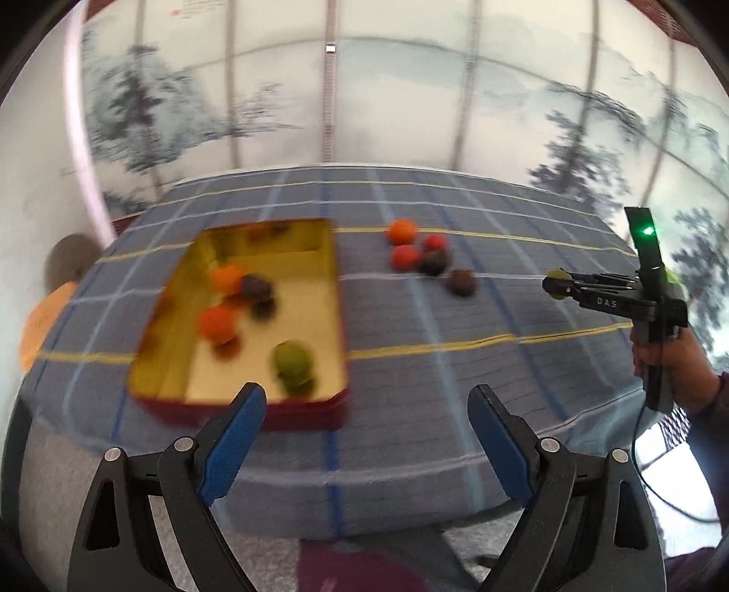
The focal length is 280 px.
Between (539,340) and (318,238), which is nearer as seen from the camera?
(539,340)

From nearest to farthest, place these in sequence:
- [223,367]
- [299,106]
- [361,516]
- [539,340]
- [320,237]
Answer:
[361,516] → [223,367] → [539,340] → [320,237] → [299,106]

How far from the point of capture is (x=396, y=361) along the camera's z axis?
0.804 feet

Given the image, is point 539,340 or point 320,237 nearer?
point 539,340

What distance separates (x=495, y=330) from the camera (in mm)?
277

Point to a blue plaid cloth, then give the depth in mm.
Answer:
(456, 328), 277 mm

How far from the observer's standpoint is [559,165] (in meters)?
0.834

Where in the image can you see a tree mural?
[140,114]

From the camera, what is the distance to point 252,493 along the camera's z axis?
0.156m

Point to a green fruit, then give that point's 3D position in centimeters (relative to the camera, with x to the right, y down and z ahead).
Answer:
[293, 364], at (-5.4, 4.2, 20.2)

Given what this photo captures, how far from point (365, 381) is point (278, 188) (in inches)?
18.26

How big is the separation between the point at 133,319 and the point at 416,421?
13.15 inches

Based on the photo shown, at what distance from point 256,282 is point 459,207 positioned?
1.338 ft

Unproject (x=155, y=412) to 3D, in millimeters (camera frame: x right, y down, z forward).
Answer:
(-162, 81, 161)

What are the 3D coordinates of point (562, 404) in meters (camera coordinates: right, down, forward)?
(0.191, 0.094, 0.211)

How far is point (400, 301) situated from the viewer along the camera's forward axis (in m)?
0.300

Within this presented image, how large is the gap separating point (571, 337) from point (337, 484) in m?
0.305

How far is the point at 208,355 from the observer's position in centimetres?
23.4

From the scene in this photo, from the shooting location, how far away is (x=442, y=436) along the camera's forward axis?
0.643 ft

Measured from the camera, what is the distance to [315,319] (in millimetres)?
276
